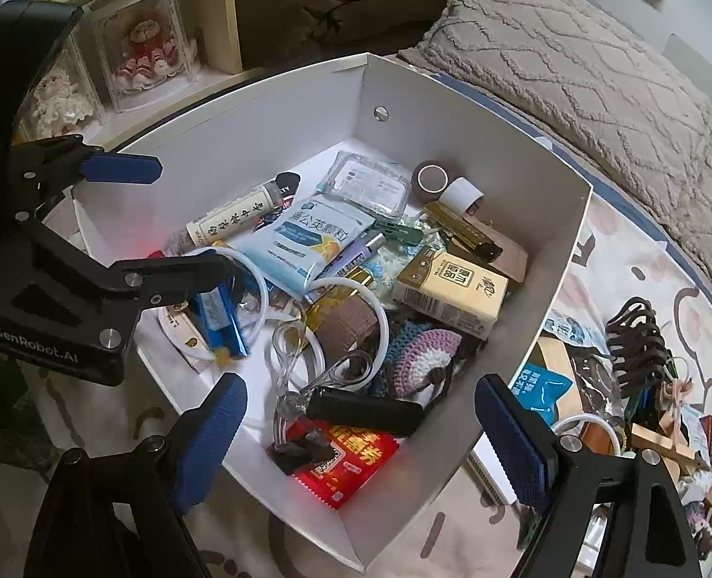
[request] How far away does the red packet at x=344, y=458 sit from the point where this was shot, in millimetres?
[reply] About 183 mm
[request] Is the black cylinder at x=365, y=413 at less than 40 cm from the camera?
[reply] Yes
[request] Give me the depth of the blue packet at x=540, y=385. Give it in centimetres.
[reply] About 19.5 cm
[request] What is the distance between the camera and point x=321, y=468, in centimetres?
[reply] About 18.1 cm
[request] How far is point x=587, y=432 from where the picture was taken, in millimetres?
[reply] About 166 mm
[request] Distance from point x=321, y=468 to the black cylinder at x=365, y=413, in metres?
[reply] About 0.048 m
